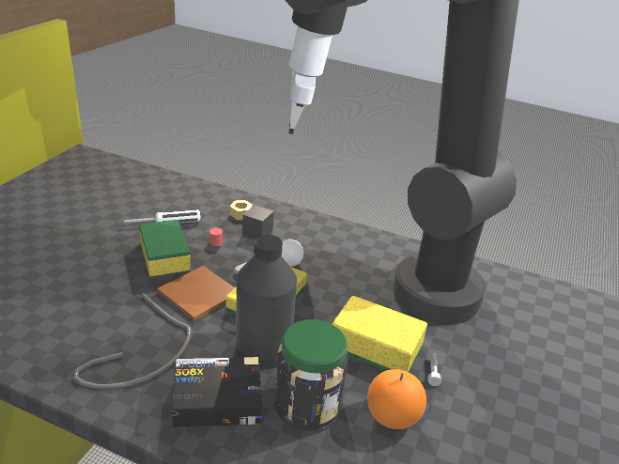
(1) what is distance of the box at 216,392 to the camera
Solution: approximately 63.2 centimetres
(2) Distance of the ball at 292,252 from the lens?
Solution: approximately 85.1 centimetres
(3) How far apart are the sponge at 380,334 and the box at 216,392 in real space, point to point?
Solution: approximately 20.3 centimetres
